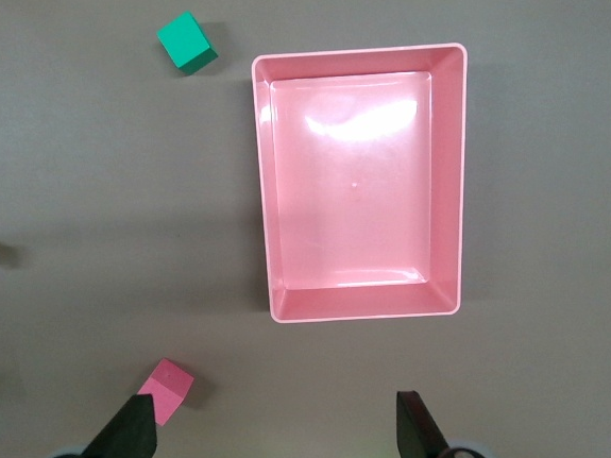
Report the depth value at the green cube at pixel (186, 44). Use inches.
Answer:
approx. 19.7 in
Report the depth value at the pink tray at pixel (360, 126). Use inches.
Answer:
approx. 22.2 in
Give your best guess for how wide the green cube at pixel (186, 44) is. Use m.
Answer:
approx. 0.050 m
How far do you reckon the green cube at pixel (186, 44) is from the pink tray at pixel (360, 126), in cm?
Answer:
approx. 24.5 cm
